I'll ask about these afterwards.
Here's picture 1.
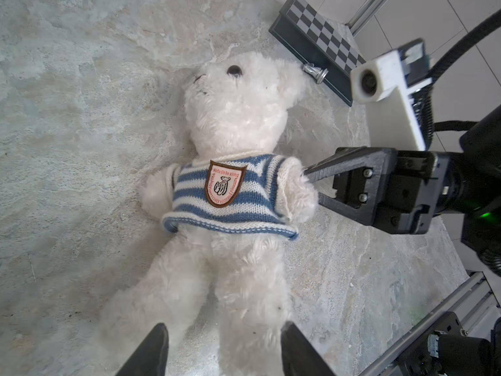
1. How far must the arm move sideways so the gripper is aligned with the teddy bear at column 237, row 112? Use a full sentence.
In the left-right direction, the teddy bear at column 237, row 112 is displaced from the claw by 16 mm to the right.
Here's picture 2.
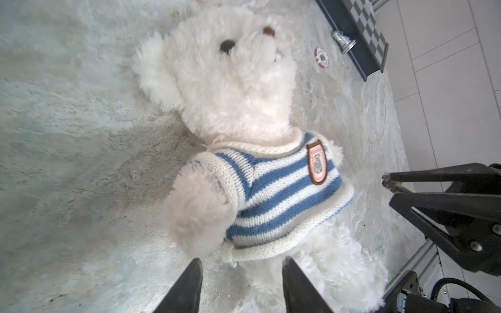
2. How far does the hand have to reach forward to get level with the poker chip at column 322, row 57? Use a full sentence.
The along-axis distance from the fingertips to the poker chip at column 322, row 57 works out to 346 mm.
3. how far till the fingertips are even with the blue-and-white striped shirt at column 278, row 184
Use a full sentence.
In the pointing direction, the distance still to close between the jaws and the blue-and-white striped shirt at column 278, row 184 is 52 mm.
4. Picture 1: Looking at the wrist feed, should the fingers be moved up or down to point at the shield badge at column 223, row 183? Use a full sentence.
In the wrist camera image, pointing straight at the shield badge at column 223, row 183 requires the gripper to move up.
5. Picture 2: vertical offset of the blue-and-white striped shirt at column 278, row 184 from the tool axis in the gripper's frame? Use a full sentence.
In the end effector frame, the vertical misalignment between the approach axis and the blue-and-white striped shirt at column 278, row 184 is 16 mm up.
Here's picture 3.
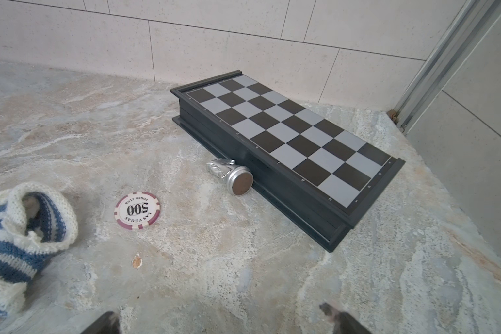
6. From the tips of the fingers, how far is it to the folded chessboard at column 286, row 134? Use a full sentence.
Distance from the claw tips to the folded chessboard at column 286, row 134 is estimated at 202 mm.
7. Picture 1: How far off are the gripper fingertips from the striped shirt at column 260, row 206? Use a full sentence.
The gap from the gripper tips to the striped shirt at column 260, row 206 is around 105 mm.
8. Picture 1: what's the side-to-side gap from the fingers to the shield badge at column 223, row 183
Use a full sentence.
The sideways correction needed to align the end effector with the shield badge at column 223, row 183 is 2 mm to the right.
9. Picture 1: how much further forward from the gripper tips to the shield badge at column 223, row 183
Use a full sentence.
Along the gripper's pointing direction, the shield badge at column 223, row 183 lies ahead of the fingertips by 118 mm.
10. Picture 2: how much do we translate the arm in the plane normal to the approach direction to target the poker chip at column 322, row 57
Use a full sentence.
Aiming the tool tip at the poker chip at column 322, row 57 without moving forward requires 168 mm to the right and 114 mm up.
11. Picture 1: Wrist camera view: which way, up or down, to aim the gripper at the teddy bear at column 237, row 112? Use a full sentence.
Judging by the wrist camera, the tool tip reaches alignment with the teddy bear at column 237, row 112 by moving up.
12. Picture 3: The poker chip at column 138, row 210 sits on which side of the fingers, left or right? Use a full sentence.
Relative to the end effector, the poker chip at column 138, row 210 falls on the left.
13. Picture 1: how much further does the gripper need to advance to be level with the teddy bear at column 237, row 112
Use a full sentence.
Measured along the approach axis, the fingertips are short of the teddy bear at column 237, row 112 by 174 mm.
